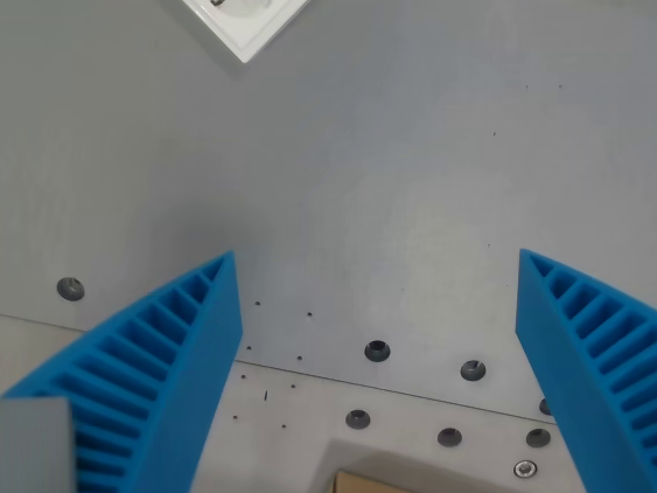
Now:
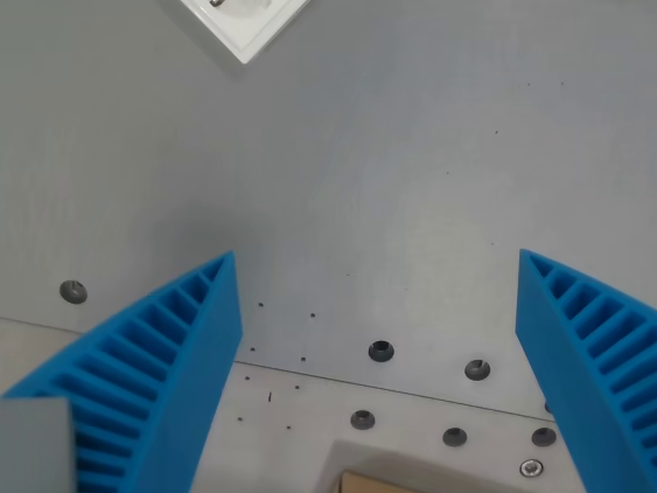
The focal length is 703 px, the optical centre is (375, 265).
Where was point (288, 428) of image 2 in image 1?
[284, 426]
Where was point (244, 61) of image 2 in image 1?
[244, 60]
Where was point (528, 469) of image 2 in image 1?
[521, 469]
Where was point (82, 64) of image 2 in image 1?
[82, 62]
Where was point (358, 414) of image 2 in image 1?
[354, 413]
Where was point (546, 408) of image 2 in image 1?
[542, 409]
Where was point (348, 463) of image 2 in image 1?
[343, 462]
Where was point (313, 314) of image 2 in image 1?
[309, 313]
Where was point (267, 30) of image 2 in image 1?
[268, 30]
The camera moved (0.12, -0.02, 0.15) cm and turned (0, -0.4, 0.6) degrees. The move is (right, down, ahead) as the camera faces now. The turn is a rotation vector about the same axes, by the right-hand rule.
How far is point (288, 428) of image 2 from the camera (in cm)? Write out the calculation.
Same point in image 1: (284, 426)
Lens distortion: small
With the camera's turn undone = (284, 426) rotated by (0, 0.4, -0.6) degrees = (291, 427)
Disparity in x = 291 − 288 = 3 px, too small to triangulate
Depth ≈ 52.4 cm
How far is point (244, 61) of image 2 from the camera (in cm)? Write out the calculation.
Same point in image 1: (244, 60)
Lens distortion: small
With the camera's turn undone = (244, 60) rotated by (0, 0.4, -0.6) degrees = (247, 62)
Disparity in x = 247 − 244 = 3 px, too small to triangulate
Depth ≈ 36.5 cm
